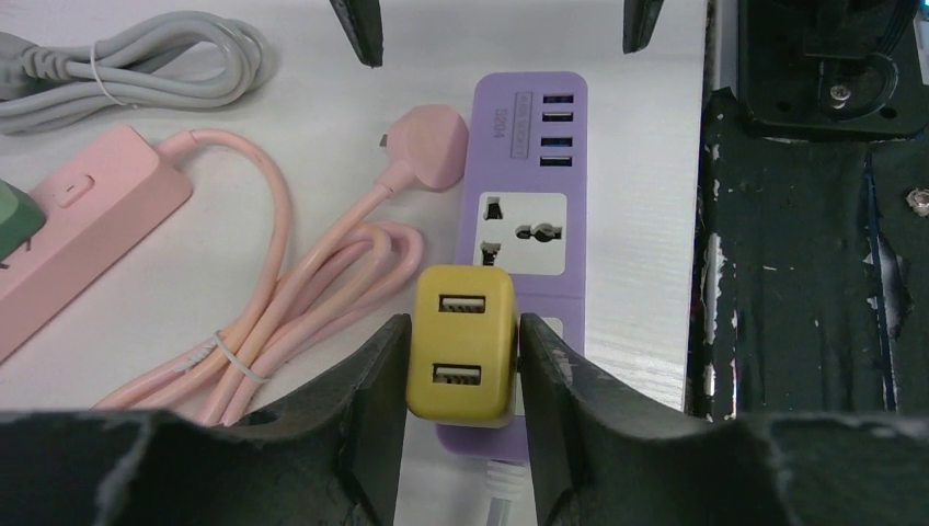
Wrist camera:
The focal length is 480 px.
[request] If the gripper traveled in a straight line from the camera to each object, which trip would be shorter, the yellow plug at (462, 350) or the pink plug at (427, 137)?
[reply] The yellow plug
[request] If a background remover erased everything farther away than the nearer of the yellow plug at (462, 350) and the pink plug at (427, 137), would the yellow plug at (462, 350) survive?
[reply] Yes
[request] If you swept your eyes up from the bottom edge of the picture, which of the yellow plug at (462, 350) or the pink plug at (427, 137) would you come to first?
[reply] The yellow plug
